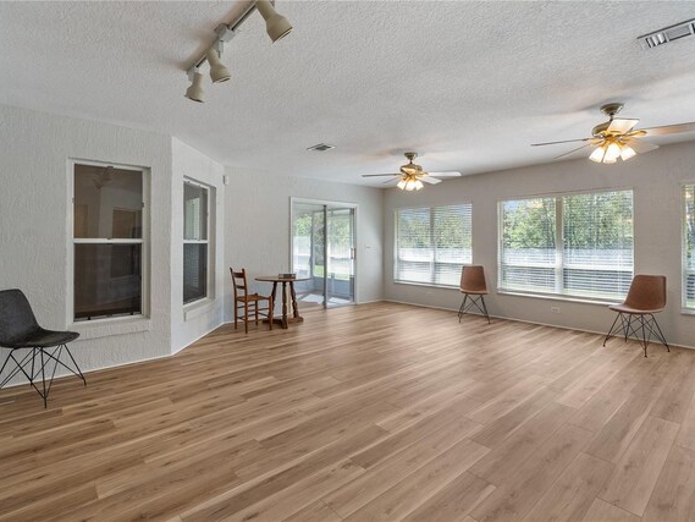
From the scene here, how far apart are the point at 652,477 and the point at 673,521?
37cm

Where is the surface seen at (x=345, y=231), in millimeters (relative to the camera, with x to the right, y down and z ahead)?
(-46, -634, 7570)

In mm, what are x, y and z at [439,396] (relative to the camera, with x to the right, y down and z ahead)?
(789, 1163, 2982)

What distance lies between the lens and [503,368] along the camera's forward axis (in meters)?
3.64

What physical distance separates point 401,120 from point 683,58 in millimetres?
2172

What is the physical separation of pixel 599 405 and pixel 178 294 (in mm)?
4456

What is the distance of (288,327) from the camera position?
5.65 metres

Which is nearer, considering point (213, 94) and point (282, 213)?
point (213, 94)

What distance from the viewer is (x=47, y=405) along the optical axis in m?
2.91

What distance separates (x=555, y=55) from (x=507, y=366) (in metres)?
2.89

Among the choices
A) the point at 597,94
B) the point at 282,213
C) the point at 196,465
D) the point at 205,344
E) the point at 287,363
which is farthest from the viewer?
the point at 282,213

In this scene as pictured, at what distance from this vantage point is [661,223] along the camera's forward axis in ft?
14.7

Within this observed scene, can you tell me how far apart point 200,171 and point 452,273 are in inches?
191

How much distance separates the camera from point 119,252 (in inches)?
154

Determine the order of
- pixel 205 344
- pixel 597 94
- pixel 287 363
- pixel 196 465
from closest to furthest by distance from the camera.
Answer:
pixel 196 465 < pixel 597 94 < pixel 287 363 < pixel 205 344

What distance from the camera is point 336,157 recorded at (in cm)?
516

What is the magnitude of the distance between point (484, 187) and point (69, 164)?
5.96 meters

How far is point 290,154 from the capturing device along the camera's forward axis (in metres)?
5.05

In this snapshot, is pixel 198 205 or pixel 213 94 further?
pixel 198 205

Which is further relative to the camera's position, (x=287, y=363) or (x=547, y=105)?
(x=287, y=363)

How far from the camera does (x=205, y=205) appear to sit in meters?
5.36

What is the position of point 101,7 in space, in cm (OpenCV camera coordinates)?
(-134, -138, 194)

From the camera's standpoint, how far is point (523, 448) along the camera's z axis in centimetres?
222
